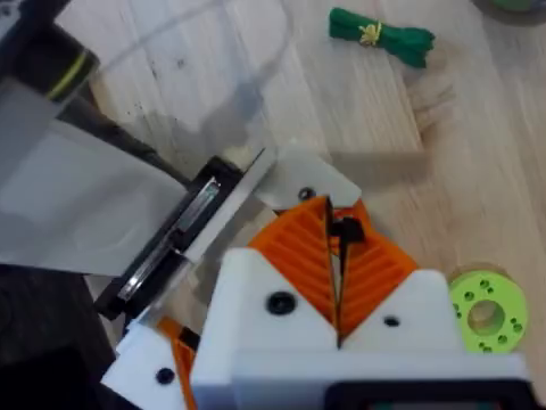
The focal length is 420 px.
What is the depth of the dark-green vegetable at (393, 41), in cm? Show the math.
Actual size: about 9.5 cm
Opposite edges: (329, 26), (430, 50)
Apparent size = sqrt((430 - 329)^2 + (50 - 26)^2) = 104 px
Depth = focal length * actual size / apparent size = 420 * 9.5 / 104 = 38.4 cm
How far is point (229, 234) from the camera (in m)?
0.41
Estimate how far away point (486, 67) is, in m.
0.41
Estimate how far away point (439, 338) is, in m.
0.13
